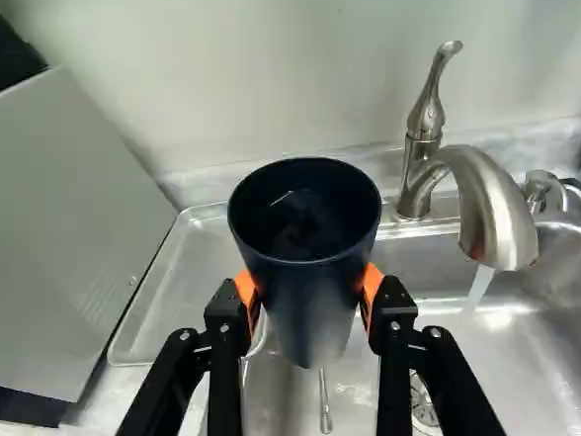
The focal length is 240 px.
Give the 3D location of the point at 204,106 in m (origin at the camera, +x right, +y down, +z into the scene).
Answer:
(-0.150, -0.196, 0.434)

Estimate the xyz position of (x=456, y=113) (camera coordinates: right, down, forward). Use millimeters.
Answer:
(291, -183, 396)

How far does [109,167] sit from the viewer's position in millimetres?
394

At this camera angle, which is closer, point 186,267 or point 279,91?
point 279,91

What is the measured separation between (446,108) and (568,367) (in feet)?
1.609

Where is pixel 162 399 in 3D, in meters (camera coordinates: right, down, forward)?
(-0.050, 0.071, 0.094)

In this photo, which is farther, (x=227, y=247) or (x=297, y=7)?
(x=227, y=247)

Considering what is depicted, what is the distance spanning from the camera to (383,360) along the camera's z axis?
103 millimetres

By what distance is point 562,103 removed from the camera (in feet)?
1.190

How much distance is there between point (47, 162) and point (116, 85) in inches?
7.55

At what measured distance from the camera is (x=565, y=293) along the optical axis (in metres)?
0.367

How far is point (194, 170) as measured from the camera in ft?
1.728

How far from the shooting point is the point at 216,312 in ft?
0.407

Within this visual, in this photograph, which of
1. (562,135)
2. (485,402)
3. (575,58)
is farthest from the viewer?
(562,135)

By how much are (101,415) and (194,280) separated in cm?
21.1

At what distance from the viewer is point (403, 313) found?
0.117 metres

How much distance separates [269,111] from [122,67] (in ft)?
0.789

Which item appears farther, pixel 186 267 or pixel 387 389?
pixel 186 267

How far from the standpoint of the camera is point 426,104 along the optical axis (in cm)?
29.0

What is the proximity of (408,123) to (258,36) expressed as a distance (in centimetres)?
24.9

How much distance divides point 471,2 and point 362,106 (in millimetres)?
186

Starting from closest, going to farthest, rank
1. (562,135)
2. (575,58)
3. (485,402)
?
(485,402)
(575,58)
(562,135)

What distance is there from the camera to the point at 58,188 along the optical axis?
0.320 m
